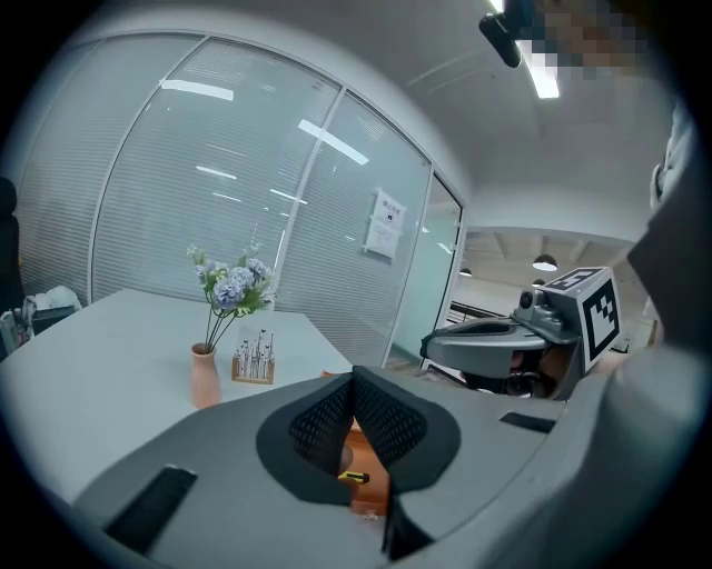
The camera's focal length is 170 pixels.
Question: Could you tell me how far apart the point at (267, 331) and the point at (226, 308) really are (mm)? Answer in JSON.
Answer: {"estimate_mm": 199}

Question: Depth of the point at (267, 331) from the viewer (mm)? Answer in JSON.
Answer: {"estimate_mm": 379}

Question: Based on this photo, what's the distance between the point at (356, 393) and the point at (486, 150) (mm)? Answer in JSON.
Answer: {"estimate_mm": 3633}

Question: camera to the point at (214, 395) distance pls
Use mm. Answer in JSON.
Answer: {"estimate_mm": 226}

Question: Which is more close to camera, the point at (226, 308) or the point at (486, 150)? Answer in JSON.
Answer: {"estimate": "point at (226, 308)"}

